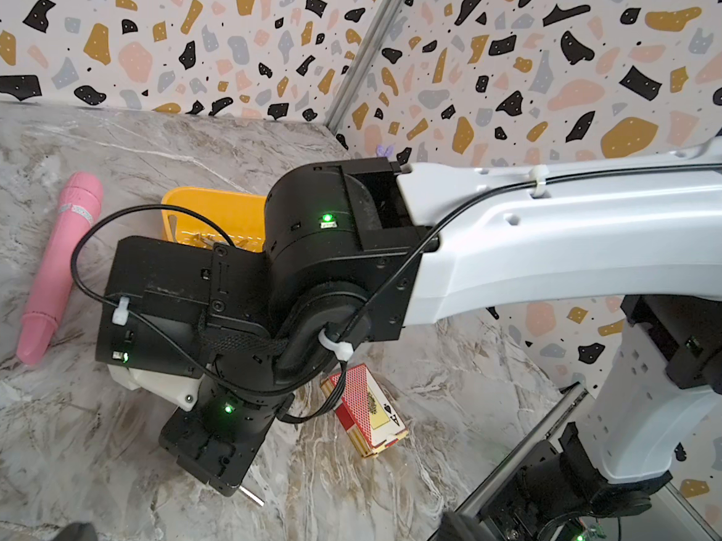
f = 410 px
| greater camera distance (the spot at pixel x=336, y=488, the spot at pixel x=708, y=524) | spot at pixel x=708, y=524 |
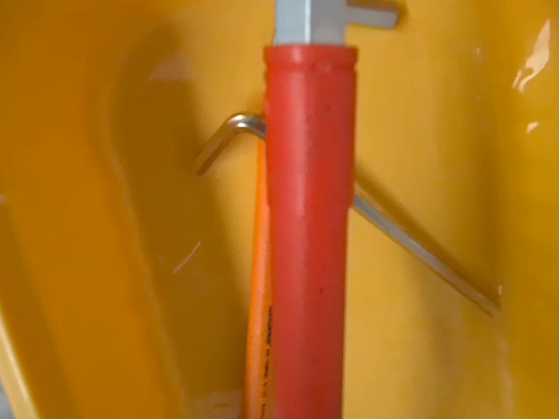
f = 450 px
| greater camera distance (the spot at pixel x=39, y=320, the spot at pixel x=519, y=299) | spot at pixel x=519, y=299 |
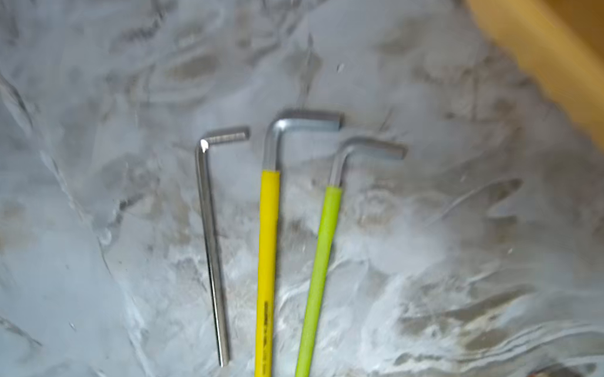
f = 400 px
| greater camera distance (the spot at pixel x=470, y=286, the spot at pixel x=19, y=193) | spot at pixel x=19, y=193 |
